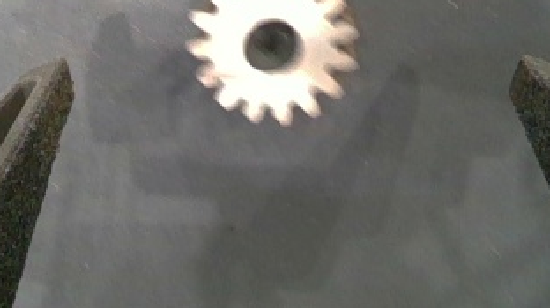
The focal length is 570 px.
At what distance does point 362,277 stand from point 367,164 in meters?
0.04

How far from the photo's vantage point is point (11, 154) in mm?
93

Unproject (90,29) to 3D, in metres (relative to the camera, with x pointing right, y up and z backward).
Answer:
(-0.056, 0.038, -0.169)

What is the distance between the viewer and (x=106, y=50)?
0.564 feet

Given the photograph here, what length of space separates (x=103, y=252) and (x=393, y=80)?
11.9 centimetres

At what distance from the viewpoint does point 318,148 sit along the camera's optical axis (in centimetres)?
18.4

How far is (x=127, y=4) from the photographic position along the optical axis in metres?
0.17

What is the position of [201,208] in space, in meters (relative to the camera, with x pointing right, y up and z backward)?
(-0.025, -0.018, -0.197)

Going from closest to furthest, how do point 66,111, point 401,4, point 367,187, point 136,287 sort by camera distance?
point 66,111 → point 401,4 → point 367,187 → point 136,287

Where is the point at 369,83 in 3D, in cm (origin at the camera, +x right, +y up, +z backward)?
(2.8, 2.1, -17.3)

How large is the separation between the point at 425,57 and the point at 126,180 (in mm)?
105

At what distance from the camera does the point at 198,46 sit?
0.478 ft

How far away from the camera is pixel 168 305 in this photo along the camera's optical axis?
8.55 inches

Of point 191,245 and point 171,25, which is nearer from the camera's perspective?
point 171,25

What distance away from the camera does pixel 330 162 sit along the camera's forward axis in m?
0.19

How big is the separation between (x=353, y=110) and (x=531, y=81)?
0.199ft

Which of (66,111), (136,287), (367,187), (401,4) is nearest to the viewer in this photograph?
(66,111)

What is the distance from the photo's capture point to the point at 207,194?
0.637 feet

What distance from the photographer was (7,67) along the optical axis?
0.18 m

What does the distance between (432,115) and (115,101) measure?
99 millimetres

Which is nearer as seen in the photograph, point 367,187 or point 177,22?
point 177,22

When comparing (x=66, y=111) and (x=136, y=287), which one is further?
(x=136, y=287)

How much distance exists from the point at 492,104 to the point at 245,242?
92 mm
